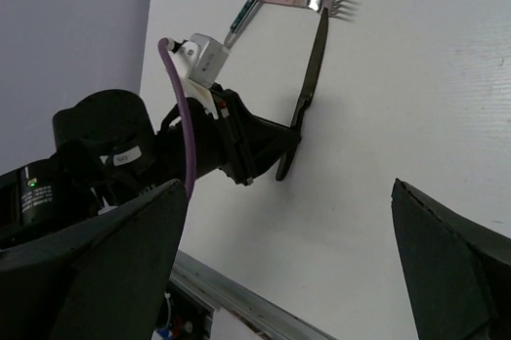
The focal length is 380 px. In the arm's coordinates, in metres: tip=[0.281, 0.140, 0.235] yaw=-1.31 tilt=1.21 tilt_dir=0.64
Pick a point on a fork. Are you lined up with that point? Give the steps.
Fork: at (331, 2)
Where the gripper would land, going straight down: (494, 199)
Error right in the image: about -0.161 m
Error up in the image: about 0.230 m
Image right, in the arm's axes = (cos(yaw), sin(yaw)) = (cos(-1.31), sin(-1.31)) = (0.258, -0.966)
Image up, in the arm's axes = (-sin(yaw), cos(yaw)) = (0.966, 0.258)
Move = error right * image right + error up * image up = -0.161 * (0.258, -0.966) + 0.230 * (0.966, 0.258) = (0.181, 0.215) m
New position = tip + move = (0.281, 0.140) + (0.181, 0.215) = (0.462, 0.355) m
Distance to move = sqrt(0.181^2 + 0.215^2) = 0.281 m
Lined up (within 0.02 m)? 0.281 >= 0.02, so no
